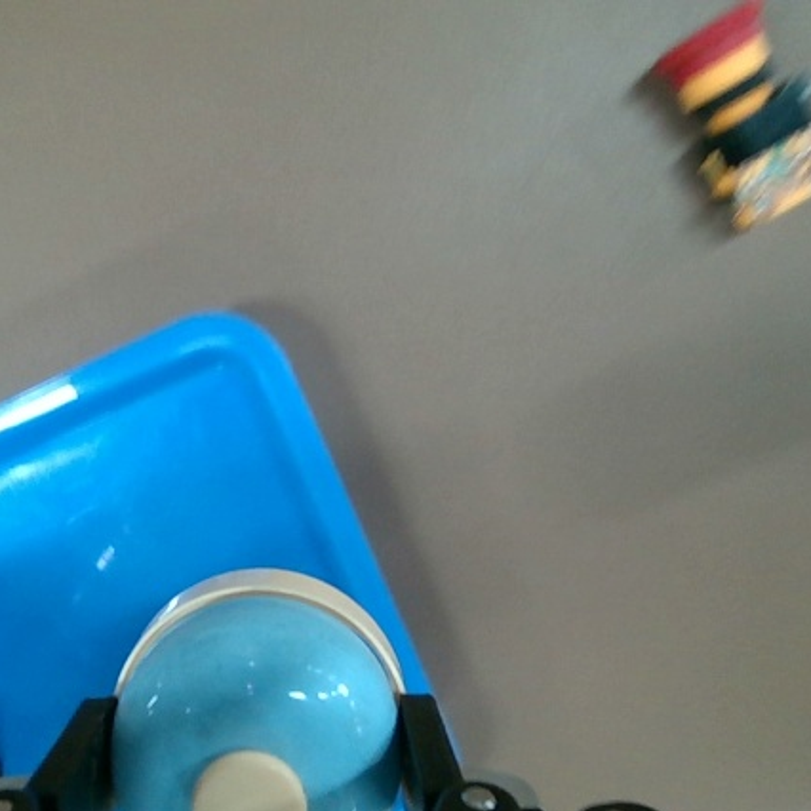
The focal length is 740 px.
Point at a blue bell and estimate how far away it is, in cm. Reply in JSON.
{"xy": [252, 735], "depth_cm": 13.0}
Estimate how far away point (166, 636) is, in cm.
14.7
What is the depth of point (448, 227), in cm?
32.5
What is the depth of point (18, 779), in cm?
12.1
